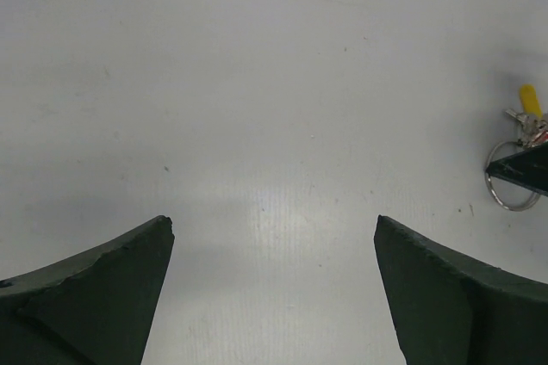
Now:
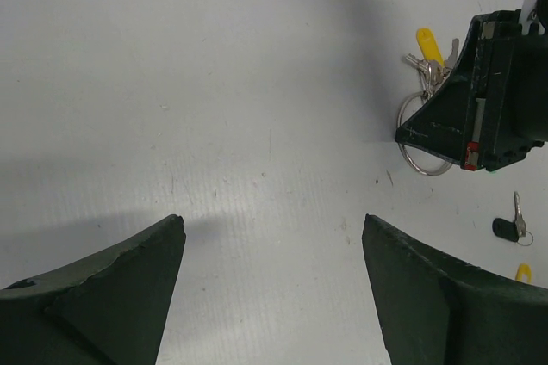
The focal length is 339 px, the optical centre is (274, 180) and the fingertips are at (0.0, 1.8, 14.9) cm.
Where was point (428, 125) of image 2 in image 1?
[527, 164]
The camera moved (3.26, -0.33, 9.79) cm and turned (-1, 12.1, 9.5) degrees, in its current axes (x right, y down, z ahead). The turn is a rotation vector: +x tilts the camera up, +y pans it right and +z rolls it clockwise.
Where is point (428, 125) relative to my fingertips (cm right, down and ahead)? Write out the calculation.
Match in image 1: (527, 164)
Lens distortion: too large to triangulate
Estimated depth ~ 27.5 cm
Right of the camera = (x - centre x) * depth / focal length = (428 - 274) * 27.5 / 339 = 12.5 cm
Down from the camera = (y - centre y) * depth / focal length = (125 - 180) * 27.5 / 339 = -4.5 cm
From the fingertips = (right, down, depth) - fingertips = (12.5, -4.5, 27.5) - (0.0, 1.8, 14.9) = (12.5, -6.3, 12.6) cm
If I closed now, would that point be between the fingertips? no
